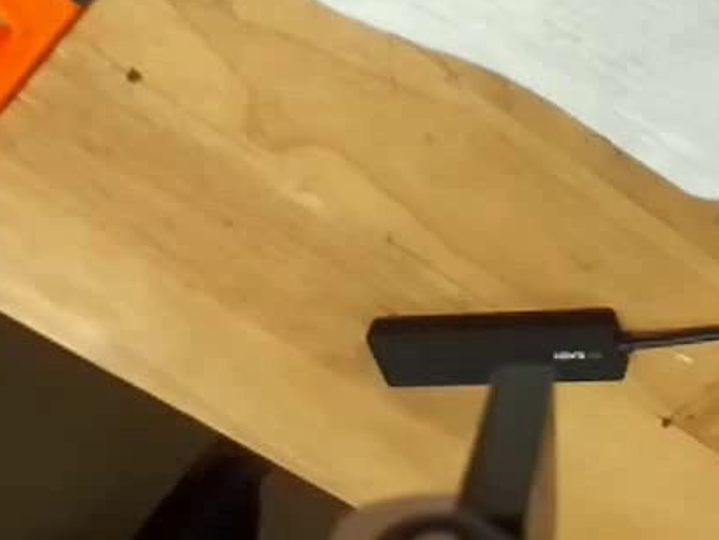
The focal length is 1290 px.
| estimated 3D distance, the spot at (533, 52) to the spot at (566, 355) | 131 mm. |
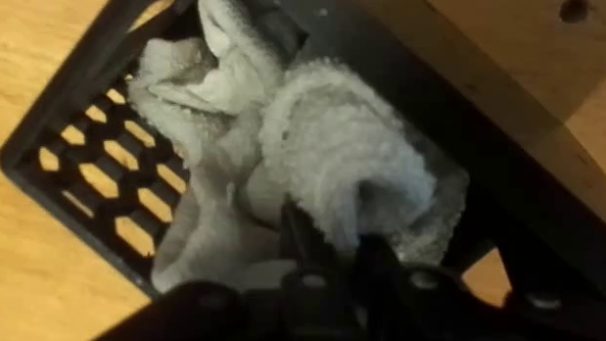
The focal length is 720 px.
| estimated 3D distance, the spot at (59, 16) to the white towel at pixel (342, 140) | 167 mm. |
